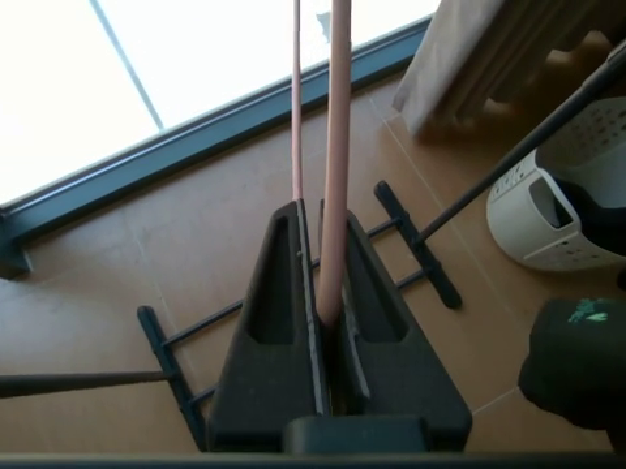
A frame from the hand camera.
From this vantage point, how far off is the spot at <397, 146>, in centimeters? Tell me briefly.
The camera is 131 centimeters from the spot at <397, 146>.
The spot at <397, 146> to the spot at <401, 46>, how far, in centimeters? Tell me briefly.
Looks like 35 centimeters.
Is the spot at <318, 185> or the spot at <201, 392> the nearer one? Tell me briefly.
That would be the spot at <201, 392>.
